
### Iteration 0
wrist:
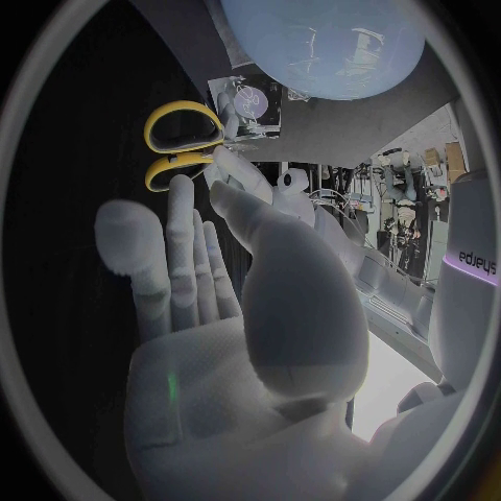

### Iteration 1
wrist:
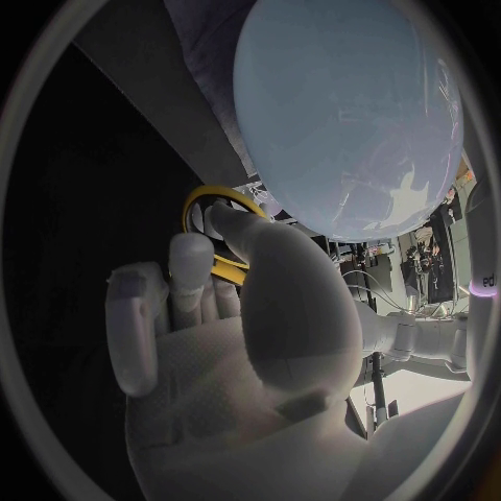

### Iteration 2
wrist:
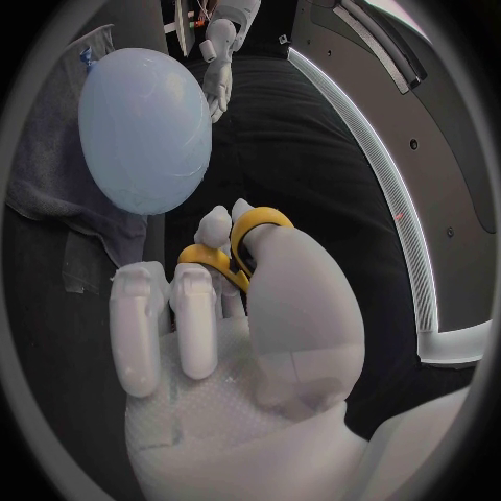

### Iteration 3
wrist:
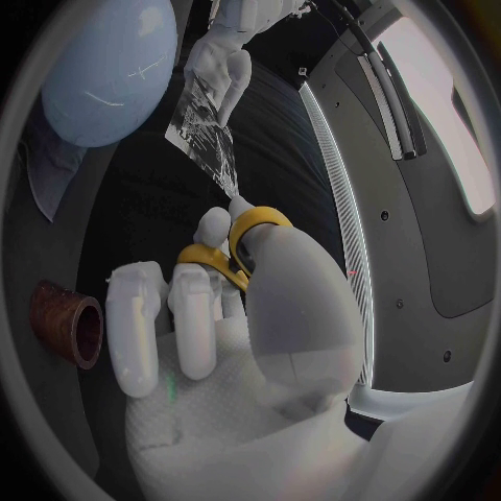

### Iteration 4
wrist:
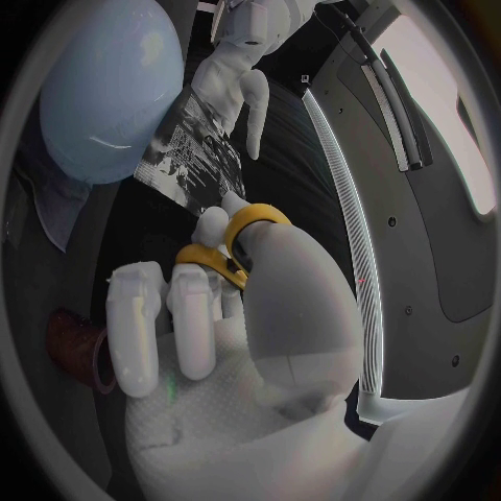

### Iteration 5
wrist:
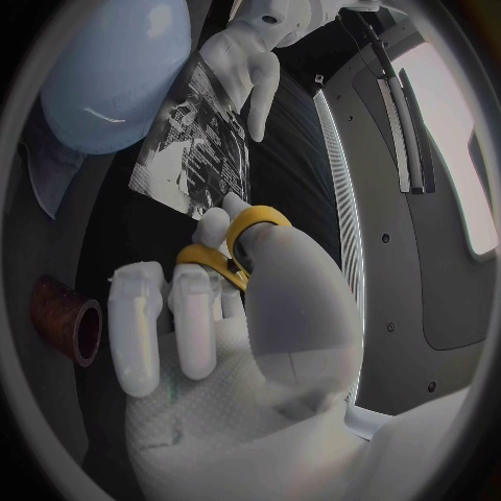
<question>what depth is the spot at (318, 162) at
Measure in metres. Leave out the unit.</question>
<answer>1.305</answer>
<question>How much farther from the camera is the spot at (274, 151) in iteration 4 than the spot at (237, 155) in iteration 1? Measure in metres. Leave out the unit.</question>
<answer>0.800</answer>
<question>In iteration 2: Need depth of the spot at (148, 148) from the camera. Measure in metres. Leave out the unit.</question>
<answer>0.105</answer>
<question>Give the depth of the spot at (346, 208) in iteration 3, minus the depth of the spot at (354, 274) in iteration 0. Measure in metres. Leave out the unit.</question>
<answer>0.913</answer>
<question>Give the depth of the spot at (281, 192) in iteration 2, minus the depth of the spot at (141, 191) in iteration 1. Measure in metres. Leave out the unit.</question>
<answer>0.426</answer>
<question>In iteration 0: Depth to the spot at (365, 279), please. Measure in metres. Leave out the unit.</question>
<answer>0.265</answer>
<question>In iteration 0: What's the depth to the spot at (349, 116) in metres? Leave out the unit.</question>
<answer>0.252</answer>
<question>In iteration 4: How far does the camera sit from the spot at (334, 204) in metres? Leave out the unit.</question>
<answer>1.257</answer>
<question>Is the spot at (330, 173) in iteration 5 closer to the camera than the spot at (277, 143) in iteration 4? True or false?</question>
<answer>False.</answer>
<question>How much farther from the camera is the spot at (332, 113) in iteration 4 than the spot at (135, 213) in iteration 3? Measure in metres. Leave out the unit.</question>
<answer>0.816</answer>
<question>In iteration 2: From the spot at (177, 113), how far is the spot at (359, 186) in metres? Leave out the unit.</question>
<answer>1.315</answer>
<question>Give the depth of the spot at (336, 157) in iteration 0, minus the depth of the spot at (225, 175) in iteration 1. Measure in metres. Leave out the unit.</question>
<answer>0.195</answer>
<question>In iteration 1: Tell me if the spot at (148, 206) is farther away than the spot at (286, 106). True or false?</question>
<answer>True.</answer>
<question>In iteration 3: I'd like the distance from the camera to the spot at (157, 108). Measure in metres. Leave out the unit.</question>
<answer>0.618</answer>
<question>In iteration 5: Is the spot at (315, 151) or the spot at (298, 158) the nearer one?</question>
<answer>spot at (298, 158)</answer>
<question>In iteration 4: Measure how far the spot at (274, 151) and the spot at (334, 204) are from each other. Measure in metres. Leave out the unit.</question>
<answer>0.766</answer>
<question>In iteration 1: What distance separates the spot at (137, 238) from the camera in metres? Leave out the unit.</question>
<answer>0.388</answer>
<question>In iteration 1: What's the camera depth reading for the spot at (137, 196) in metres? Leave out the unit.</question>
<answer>0.369</answer>
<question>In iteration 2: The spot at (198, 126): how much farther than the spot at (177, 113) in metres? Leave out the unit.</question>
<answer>0.026</answer>
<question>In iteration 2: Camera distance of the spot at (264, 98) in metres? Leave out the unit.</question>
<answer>1.034</answer>
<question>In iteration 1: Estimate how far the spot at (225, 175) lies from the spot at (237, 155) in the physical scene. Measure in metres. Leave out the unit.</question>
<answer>0.053</answer>
